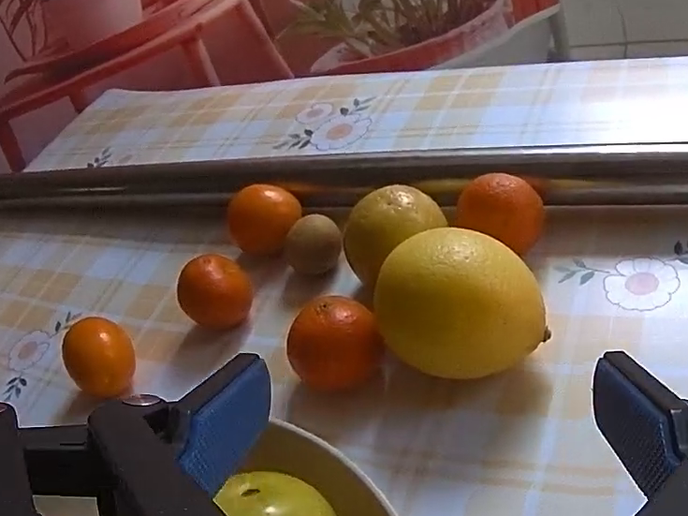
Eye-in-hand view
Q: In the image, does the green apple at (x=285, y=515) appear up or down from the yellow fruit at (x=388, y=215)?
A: down
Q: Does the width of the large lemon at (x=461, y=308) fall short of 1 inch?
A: Nope.
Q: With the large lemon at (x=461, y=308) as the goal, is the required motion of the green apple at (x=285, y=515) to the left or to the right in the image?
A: right
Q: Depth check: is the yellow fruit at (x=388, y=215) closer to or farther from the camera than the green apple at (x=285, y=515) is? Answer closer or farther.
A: farther
